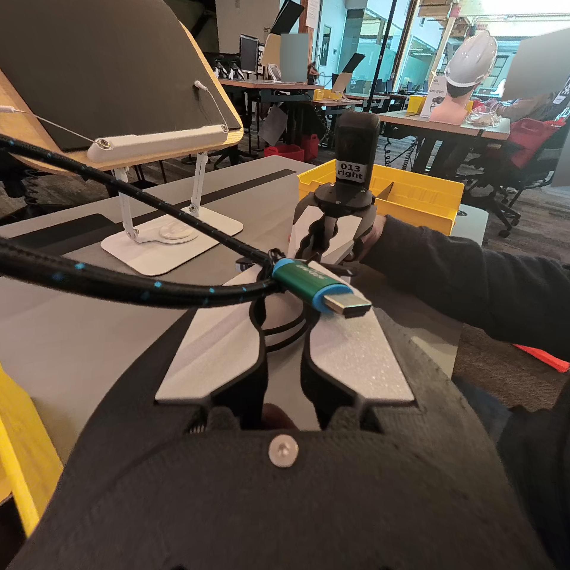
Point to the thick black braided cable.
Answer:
(123, 283)

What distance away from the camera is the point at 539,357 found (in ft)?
3.732

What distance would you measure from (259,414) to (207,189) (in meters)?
0.610

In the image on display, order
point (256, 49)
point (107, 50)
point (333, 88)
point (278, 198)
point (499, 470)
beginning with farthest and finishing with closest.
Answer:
point (333, 88) > point (256, 49) > point (278, 198) > point (107, 50) > point (499, 470)

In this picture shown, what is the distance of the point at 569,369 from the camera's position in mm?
1129

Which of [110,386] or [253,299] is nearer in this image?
[253,299]

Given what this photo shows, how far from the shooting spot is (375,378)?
0.220 feet

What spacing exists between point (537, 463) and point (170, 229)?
563mm

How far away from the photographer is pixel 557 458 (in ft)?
0.609

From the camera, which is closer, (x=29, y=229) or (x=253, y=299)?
(x=253, y=299)

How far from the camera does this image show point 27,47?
262 mm

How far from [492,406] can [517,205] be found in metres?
3.577

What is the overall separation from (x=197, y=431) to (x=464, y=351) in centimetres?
145.4

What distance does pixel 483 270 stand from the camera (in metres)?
0.302

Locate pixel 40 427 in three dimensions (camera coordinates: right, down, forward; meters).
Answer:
(-0.204, 0.119, 0.199)

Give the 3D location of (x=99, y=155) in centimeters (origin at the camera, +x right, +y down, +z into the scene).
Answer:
(-21.5, -15.0, 27.6)

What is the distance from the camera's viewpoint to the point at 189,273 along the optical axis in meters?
0.386

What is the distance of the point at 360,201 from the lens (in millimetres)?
288

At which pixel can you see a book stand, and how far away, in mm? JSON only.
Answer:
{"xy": [172, 240], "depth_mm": 442}
